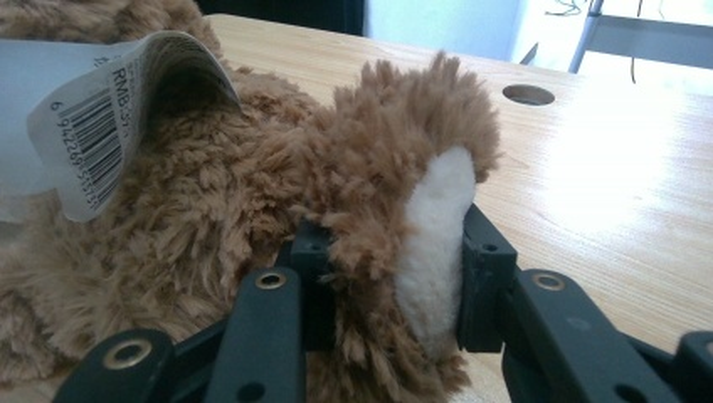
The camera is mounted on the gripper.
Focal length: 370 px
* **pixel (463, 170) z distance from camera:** 89 millimeters
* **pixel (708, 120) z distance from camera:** 328 millimeters
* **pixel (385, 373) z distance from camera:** 77 millimeters
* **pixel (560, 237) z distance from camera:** 218 millimeters
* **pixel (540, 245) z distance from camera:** 213 millimeters
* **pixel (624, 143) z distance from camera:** 300 millimeters
